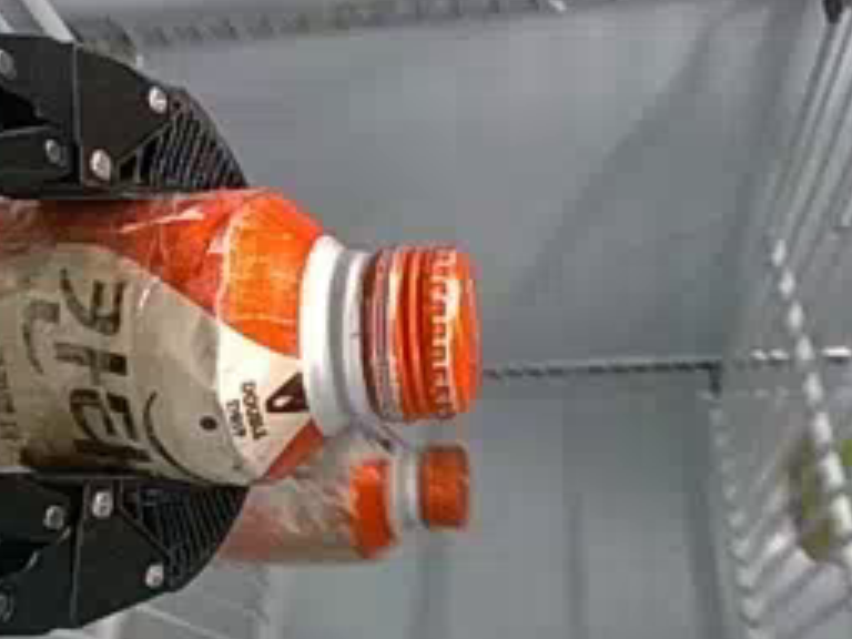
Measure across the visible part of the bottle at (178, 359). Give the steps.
Physical size ≈ 5.8 cm
Edge pixels: (178, 198), (178, 477)
Size in pixels = 477 − 198 = 279 px
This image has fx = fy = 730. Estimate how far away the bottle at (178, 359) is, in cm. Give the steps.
Depth = focal length × physical size / size in pixels = 730 × 5.8 / 279 = 15.2 cm
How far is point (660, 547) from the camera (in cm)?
45.9
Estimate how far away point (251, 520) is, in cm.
30.7
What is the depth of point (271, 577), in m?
0.451
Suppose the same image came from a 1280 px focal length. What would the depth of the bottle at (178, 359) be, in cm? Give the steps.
Depth = focal length × physical size / size in pixels = 1280 × 5.8 / 279 = 26.6 cm
